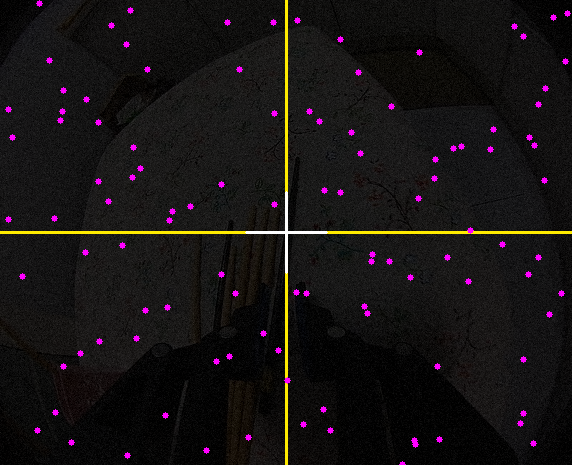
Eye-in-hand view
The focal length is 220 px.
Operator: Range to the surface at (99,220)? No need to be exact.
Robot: 29 cm
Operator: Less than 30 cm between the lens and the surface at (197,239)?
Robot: yes
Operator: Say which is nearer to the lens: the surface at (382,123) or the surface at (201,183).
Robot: the surface at (382,123)
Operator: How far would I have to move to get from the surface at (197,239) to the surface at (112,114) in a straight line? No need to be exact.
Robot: 69 cm
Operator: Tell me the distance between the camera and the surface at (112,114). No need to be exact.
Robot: 48 cm
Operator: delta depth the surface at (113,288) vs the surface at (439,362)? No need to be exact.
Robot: 14 cm
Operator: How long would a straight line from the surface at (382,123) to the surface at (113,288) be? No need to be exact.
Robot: 36 cm
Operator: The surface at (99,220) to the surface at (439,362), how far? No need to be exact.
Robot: 48 cm
